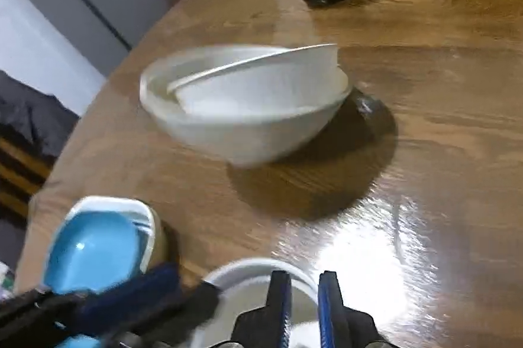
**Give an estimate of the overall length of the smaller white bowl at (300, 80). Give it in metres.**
0.096 meters

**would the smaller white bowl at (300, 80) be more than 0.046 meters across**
Nope

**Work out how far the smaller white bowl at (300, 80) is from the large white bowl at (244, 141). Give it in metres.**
0.046 meters

